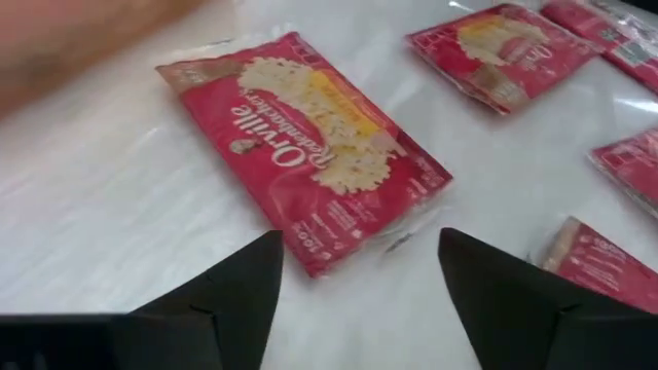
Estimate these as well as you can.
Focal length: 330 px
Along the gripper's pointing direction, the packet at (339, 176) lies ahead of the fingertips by 0.075 metres.
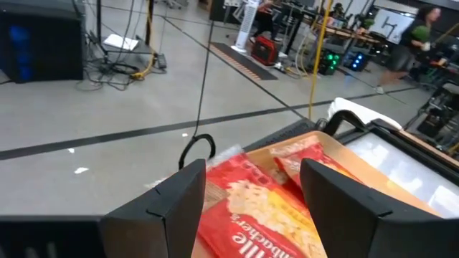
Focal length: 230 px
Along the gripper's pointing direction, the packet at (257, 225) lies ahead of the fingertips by 0.038 metres.
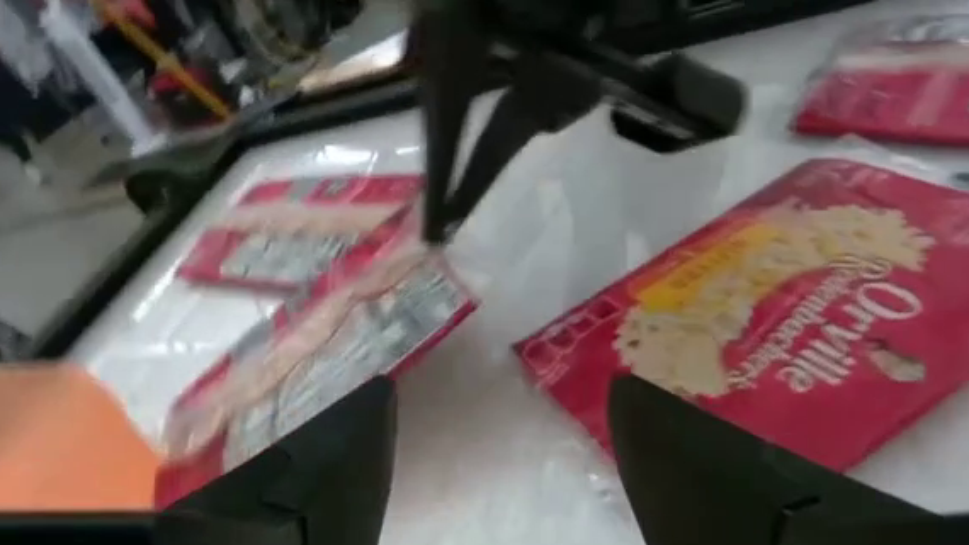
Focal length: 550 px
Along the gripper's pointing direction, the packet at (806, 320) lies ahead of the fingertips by 0.069 metres.
